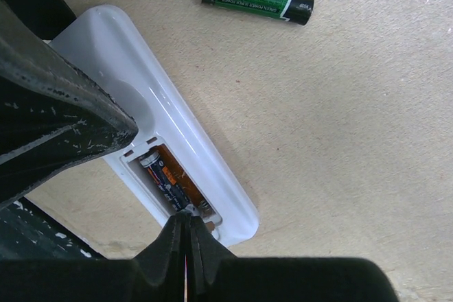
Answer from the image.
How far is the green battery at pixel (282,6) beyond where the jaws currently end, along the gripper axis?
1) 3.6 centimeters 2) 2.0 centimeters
1
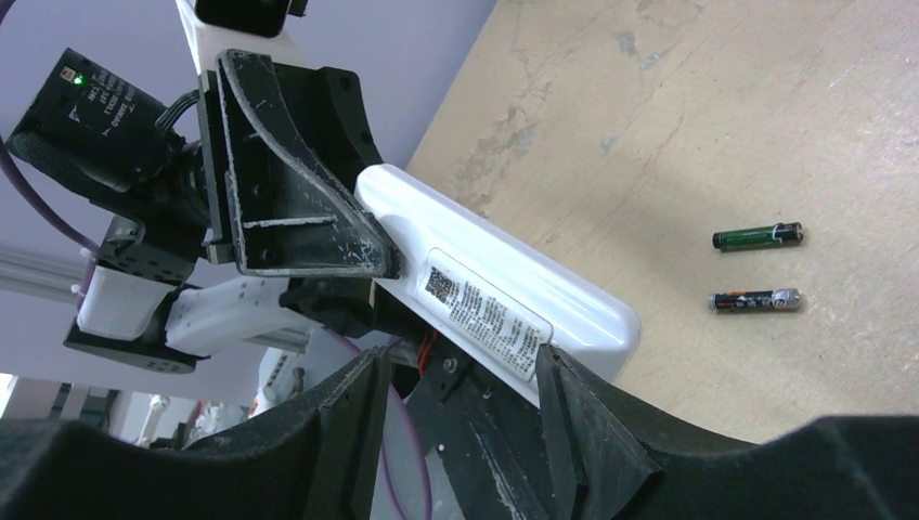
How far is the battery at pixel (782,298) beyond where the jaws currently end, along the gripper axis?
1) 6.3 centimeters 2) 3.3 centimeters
1
